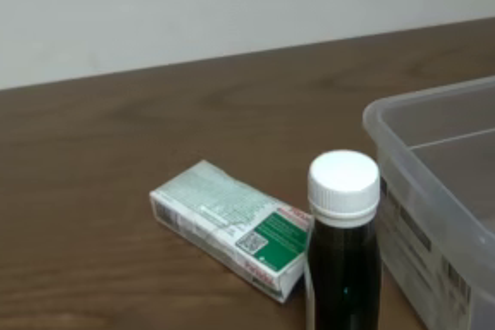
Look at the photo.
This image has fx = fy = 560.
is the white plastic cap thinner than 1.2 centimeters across no
